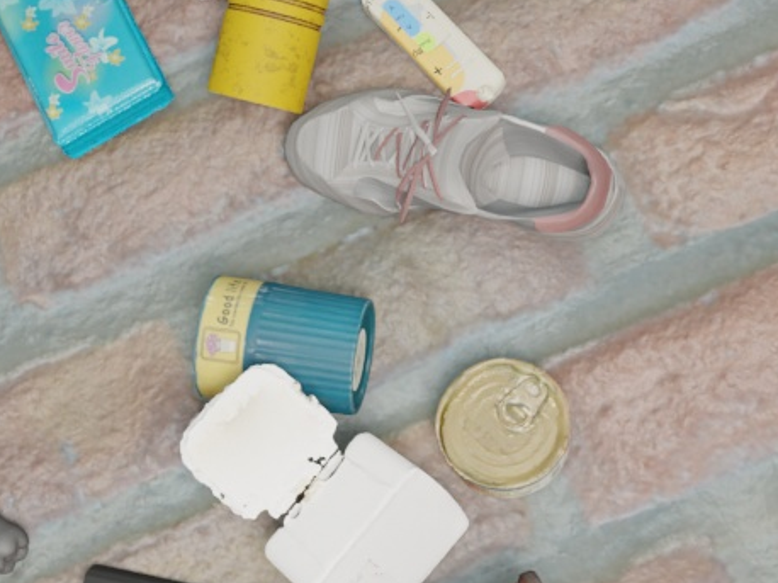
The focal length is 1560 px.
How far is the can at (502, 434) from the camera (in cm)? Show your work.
Opposite edges: (502, 357), (502, 496)
Actual size ≈ 9.0 cm
Size in the image = 496 - 357 = 139 px
Distance from the camera = focal length · actual size / size in the image = 1560 · 9.0 / 139 = 101.0 cm
